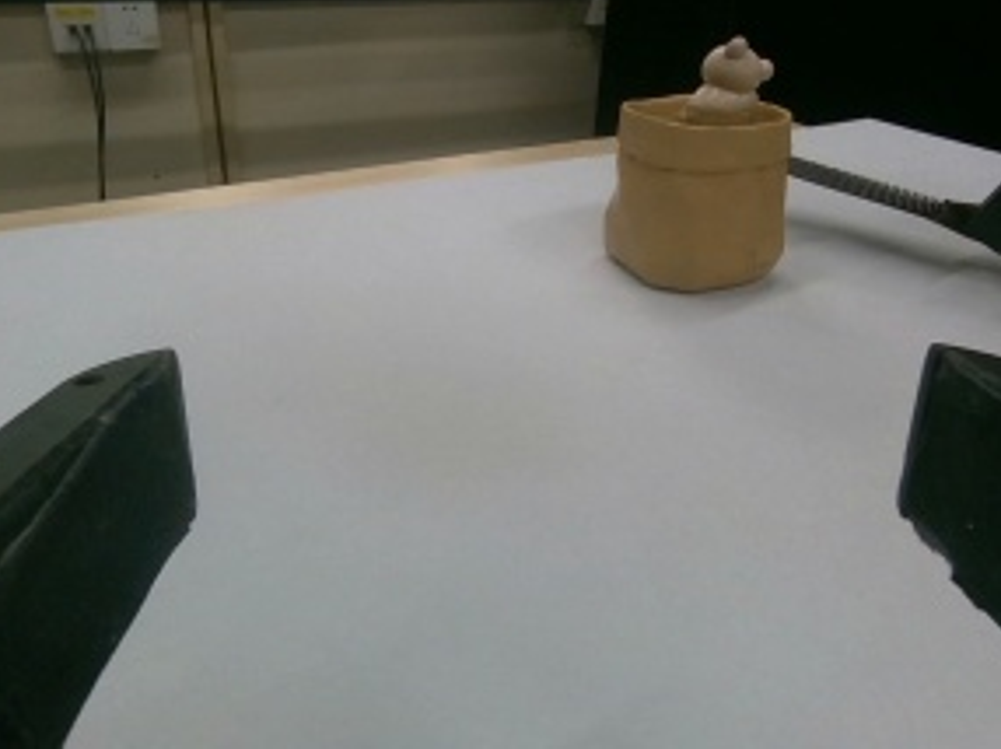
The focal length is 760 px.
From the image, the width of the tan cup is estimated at 7.6 centimetres.
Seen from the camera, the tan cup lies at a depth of 33.7 centimetres.
